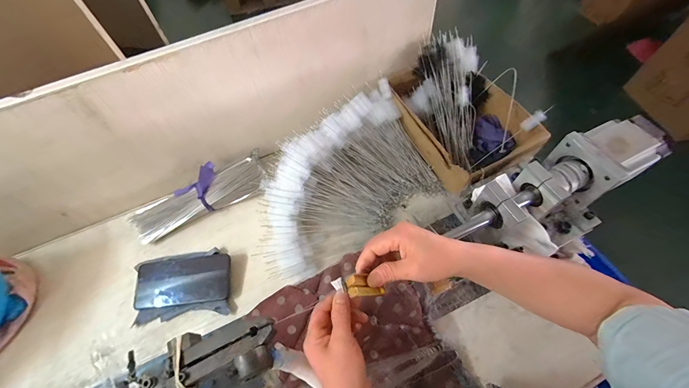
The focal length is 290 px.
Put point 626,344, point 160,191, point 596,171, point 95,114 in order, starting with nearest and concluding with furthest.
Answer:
point 626,344 → point 596,171 → point 95,114 → point 160,191

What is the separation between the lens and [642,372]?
0.789 ft

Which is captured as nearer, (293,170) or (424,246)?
(424,246)

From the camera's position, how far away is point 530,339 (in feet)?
1.462

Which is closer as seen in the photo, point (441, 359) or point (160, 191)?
point (441, 359)

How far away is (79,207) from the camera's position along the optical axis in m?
0.538

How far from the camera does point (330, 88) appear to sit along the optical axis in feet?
1.870

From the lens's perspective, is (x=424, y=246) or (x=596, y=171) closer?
(x=424, y=246)

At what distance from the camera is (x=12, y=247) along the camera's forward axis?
536 millimetres

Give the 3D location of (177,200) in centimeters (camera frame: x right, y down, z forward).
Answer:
(-31.8, 1.3, 55.3)

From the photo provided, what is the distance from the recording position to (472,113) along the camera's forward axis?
58.3 cm

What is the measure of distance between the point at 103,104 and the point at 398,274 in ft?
1.583

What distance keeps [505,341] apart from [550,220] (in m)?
0.199

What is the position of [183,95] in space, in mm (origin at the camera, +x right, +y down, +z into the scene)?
(-261, -159, 470)

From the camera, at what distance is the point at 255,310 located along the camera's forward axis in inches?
15.98

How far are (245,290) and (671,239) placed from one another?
1.105 m

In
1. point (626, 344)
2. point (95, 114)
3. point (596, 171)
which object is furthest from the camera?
point (95, 114)

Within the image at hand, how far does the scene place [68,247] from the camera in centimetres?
56.3

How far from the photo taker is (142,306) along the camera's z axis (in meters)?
0.496

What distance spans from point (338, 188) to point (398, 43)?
0.318 m

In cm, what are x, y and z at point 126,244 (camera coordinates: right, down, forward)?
(-42.6, 9.8, 56.6)

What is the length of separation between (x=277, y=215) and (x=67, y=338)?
400mm

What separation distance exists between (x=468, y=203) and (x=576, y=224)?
0.167 metres
